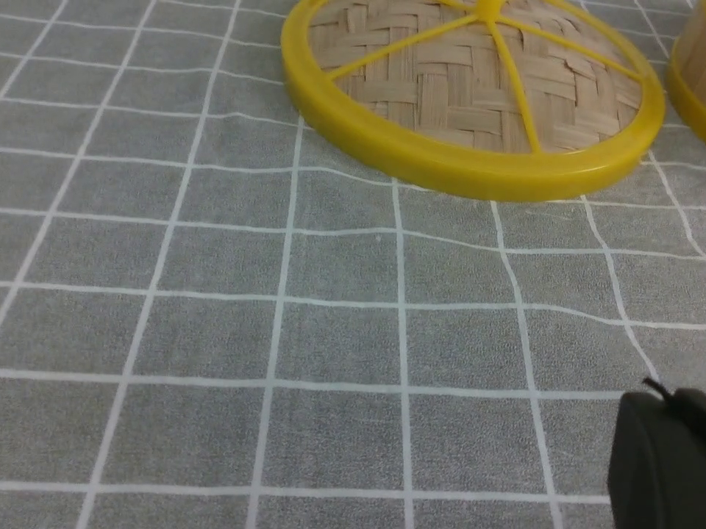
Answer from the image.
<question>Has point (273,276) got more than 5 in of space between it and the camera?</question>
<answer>yes</answer>
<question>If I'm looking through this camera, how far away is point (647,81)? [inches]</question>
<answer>14.9 in</answer>
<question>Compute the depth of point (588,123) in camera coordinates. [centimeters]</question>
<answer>33.6 cm</answer>
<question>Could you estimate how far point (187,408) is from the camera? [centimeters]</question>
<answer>22.3 cm</answer>
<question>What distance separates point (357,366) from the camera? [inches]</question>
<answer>9.5 in</answer>
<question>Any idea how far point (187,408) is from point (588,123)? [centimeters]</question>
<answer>24.1 cm</answer>
